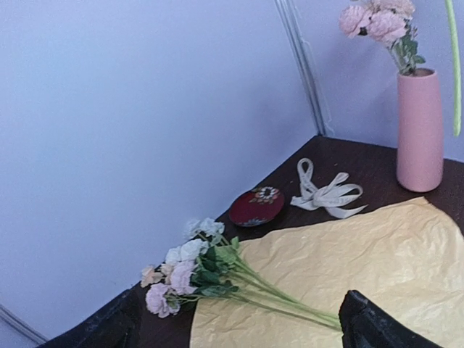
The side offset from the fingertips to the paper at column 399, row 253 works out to 29.6 centimetres to the right.
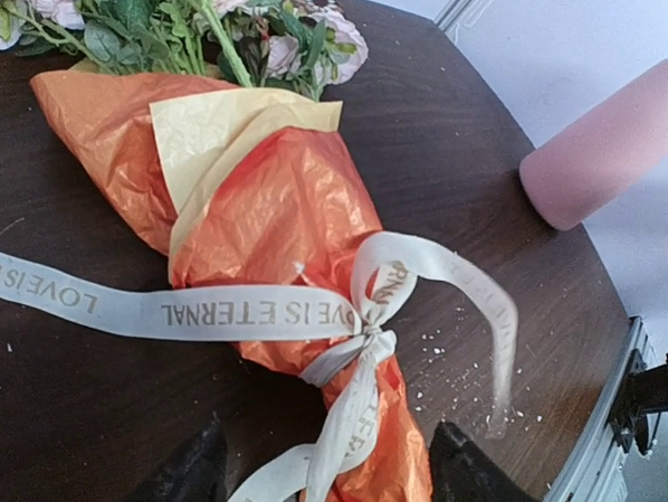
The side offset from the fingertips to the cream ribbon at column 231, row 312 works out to 4.3 centimetres to the left.
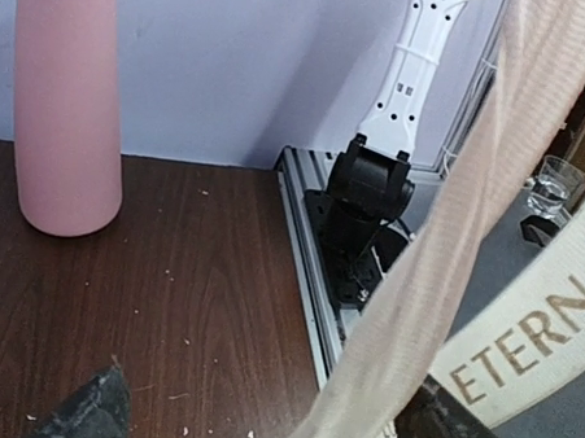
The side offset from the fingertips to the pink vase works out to 17.3 centimetres to the left.
